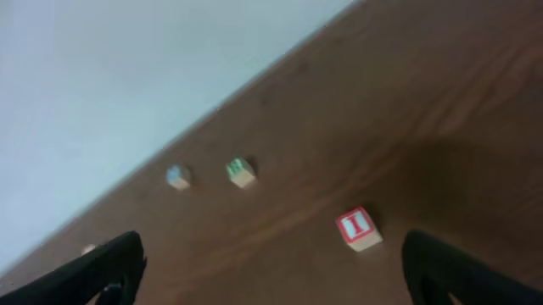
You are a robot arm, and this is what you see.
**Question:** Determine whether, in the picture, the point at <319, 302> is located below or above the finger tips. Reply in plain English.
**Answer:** In the picture, the point at <319, 302> is below the finger tips.

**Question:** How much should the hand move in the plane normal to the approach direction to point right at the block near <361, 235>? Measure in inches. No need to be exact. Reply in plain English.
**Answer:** The alignment correction needed for the block near <361, 235> in the gripper's own frame is 4 inches right and 5 inches down.

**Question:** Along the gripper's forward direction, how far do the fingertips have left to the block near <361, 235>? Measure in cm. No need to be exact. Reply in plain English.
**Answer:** Along the tool axis, the block near <361, 235> sits beyond the tool tip by 14 centimetres.

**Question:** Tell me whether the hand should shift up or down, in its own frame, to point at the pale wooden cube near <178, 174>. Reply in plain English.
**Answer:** For pointing at the pale wooden cube near <178, 174>, the required vertical shift in the tool frame is down.

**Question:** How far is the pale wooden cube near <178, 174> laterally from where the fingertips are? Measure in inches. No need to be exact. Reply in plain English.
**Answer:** Measured sideways from the fingers, the position of the pale wooden cube near <178, 174> is 7 inches left.

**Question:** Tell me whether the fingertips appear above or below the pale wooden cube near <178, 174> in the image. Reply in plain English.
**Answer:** In the image, the fingertips are below the pale wooden cube near <178, 174>.

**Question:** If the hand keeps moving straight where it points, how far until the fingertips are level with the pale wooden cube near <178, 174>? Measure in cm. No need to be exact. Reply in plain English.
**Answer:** The fingertips would draw level with the pale wooden cube near <178, 174> after a forward move of 36 centimetres.

